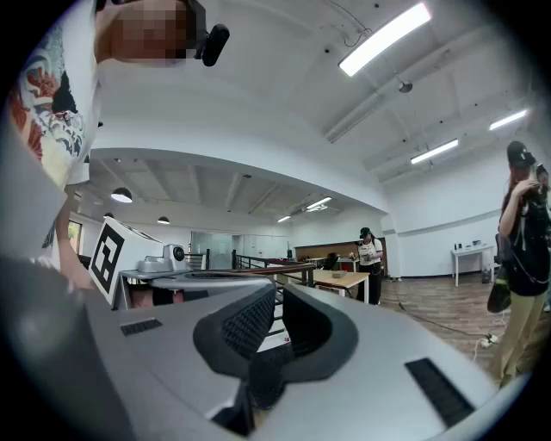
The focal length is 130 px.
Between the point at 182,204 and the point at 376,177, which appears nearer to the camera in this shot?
the point at 376,177

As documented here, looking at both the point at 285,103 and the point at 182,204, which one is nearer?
the point at 285,103

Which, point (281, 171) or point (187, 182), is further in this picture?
point (187, 182)

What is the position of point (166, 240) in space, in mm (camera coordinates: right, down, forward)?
(-5853, 979, 5530)

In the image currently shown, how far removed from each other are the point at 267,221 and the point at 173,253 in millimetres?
7191

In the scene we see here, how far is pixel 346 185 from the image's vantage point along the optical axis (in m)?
2.386

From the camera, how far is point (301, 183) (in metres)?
1.907

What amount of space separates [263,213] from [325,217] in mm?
3421

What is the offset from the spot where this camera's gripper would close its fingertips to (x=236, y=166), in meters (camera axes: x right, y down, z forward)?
(-0.504, -0.720, 1.352)

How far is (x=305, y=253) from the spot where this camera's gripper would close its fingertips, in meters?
7.342

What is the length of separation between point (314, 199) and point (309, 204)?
37.8 cm

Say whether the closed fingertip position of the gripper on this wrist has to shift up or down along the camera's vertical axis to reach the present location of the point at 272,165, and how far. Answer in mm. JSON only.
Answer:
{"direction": "up", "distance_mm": 779}

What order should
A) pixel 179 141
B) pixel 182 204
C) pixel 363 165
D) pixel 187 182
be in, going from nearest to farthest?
pixel 179 141, pixel 363 165, pixel 187 182, pixel 182 204

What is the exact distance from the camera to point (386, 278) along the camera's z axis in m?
3.418

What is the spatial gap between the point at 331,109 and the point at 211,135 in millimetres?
2151

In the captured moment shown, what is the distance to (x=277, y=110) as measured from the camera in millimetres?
1888

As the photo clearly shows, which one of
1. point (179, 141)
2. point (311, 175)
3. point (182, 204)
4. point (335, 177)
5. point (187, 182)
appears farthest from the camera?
point (182, 204)

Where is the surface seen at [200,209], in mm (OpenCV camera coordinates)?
(-4159, -649, 6268)

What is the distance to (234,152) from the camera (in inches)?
54.46

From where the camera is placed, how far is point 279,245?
7.120 metres

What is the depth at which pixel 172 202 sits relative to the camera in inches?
221.03

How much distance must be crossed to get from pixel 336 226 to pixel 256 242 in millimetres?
3945

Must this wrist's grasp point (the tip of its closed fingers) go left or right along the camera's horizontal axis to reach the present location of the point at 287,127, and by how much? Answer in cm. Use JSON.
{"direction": "right", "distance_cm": 16.3}

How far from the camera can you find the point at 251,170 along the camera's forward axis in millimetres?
1546

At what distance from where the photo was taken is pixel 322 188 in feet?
6.661

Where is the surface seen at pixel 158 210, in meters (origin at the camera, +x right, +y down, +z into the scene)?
(-6.100, -0.581, 5.234)

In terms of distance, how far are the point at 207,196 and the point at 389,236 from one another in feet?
24.240
